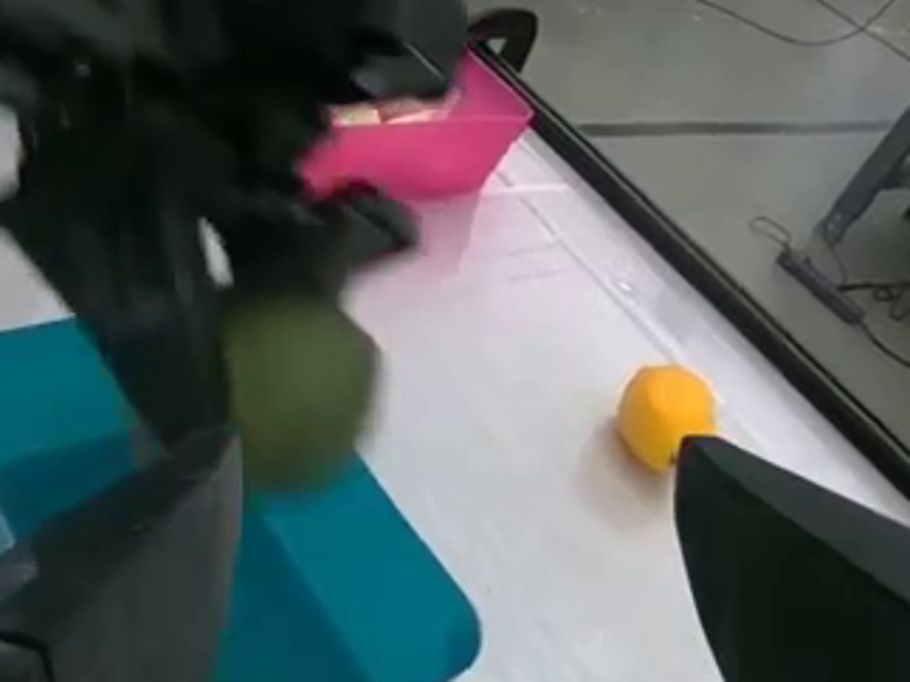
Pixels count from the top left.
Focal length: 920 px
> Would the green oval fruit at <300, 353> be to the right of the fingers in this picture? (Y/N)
N
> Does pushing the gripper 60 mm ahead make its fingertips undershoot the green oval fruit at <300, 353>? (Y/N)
Y
